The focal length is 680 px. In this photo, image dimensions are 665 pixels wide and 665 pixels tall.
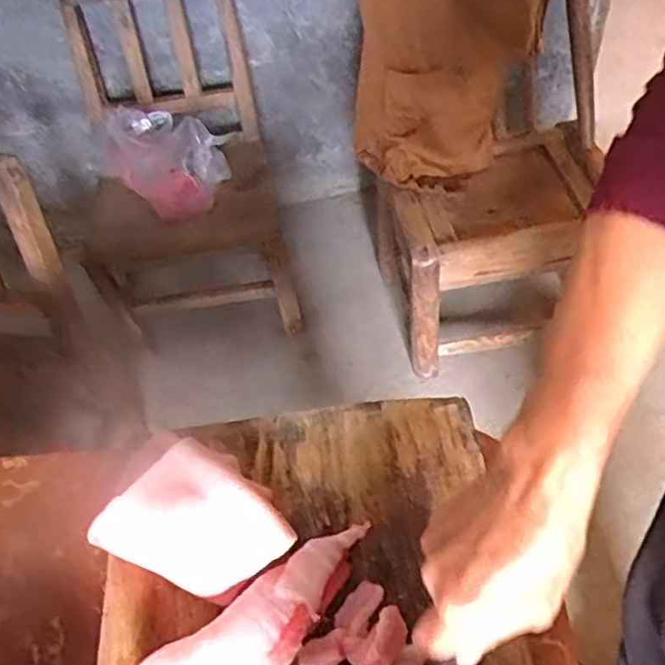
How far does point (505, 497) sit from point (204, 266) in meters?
0.949

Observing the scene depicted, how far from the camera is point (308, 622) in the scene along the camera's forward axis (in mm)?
432

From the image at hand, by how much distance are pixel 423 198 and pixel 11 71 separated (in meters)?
0.766

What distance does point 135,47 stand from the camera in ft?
3.949

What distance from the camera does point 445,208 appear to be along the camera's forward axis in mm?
1166

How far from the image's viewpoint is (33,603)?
50.0 cm

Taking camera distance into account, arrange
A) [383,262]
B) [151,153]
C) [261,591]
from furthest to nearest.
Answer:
[383,262] → [151,153] → [261,591]

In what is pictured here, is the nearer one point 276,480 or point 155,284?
point 276,480

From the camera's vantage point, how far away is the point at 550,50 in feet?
4.422

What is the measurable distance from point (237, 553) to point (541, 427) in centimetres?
22.5

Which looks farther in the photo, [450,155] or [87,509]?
[450,155]

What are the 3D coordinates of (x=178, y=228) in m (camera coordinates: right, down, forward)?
(-0.261, -0.176, 1.146)

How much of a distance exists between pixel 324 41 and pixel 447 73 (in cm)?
31.4

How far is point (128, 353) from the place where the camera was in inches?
49.61

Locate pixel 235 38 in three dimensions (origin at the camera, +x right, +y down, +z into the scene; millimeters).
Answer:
(-174, -528, 1203)

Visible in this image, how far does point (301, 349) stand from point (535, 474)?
1075 mm

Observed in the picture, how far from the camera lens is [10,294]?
0.985 metres

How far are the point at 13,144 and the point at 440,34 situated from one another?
86.7cm

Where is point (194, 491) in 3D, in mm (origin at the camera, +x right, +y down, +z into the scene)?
(-94, 108, 468)

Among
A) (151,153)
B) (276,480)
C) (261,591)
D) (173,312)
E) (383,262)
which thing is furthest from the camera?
(383,262)

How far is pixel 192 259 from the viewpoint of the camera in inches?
46.66

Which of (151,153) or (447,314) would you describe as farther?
(447,314)

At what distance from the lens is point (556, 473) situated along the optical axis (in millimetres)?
324
